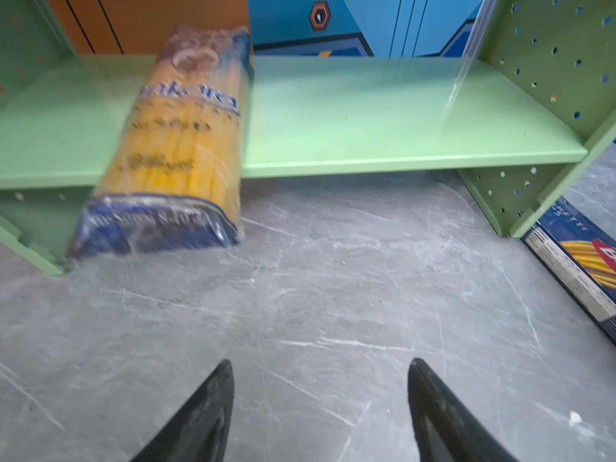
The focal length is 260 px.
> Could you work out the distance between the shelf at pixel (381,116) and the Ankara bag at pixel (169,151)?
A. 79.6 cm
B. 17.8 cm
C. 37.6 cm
B. 17.8 cm
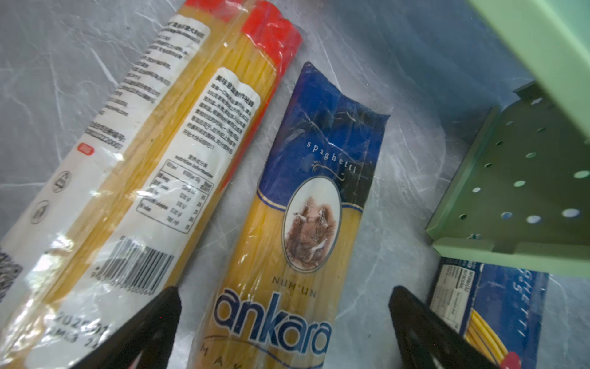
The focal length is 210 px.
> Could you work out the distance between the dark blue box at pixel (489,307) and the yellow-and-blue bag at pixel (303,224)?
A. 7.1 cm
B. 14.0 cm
B. 14.0 cm
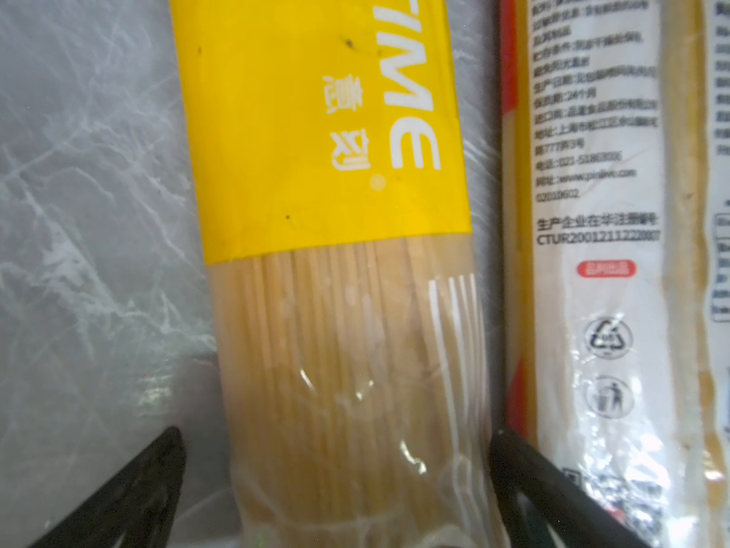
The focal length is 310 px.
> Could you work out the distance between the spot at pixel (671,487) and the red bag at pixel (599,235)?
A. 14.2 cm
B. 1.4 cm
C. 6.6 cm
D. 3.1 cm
C. 6.6 cm
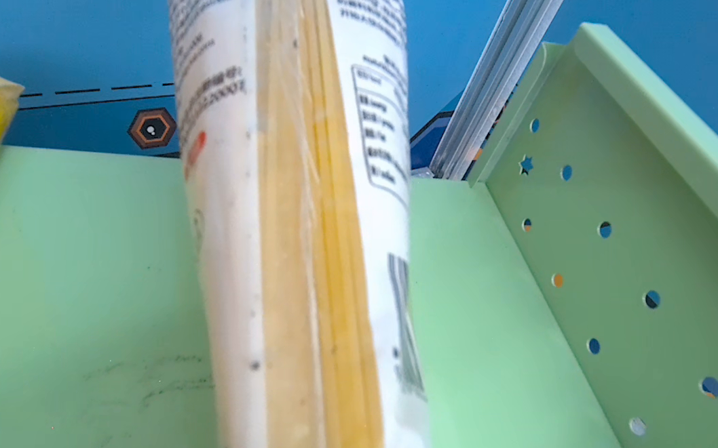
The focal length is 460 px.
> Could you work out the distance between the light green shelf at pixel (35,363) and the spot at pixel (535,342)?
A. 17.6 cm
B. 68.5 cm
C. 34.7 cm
A. 17.6 cm
